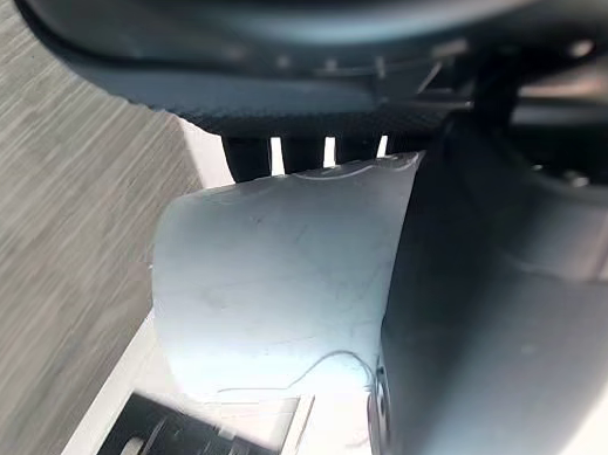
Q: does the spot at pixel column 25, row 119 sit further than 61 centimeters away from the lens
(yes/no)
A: yes
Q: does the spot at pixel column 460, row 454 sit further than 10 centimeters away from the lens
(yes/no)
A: no
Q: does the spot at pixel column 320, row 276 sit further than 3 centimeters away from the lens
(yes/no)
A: yes
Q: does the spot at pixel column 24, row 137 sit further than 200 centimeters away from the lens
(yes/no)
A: no
